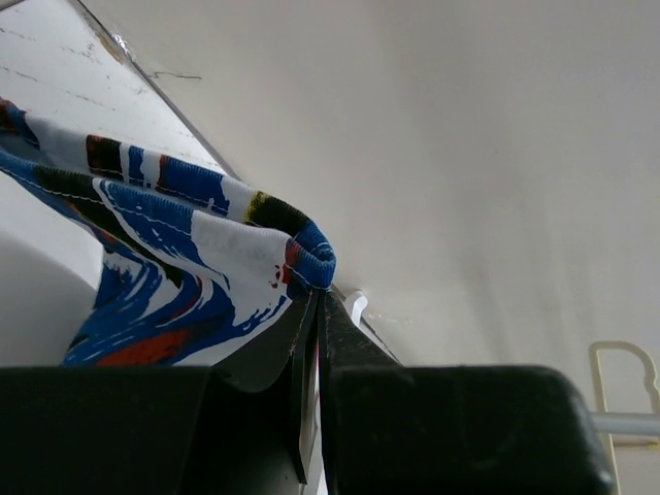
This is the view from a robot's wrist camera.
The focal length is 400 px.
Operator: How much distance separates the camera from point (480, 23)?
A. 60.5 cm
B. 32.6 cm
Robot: B. 32.6 cm
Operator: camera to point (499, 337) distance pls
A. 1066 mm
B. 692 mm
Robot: B. 692 mm
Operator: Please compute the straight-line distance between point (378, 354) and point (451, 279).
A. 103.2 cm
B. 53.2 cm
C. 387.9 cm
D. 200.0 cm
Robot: B. 53.2 cm
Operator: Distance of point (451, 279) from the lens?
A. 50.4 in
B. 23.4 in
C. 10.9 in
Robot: B. 23.4 in
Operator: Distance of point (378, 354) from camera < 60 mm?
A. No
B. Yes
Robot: A. No
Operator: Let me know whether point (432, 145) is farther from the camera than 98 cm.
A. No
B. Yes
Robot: A. No
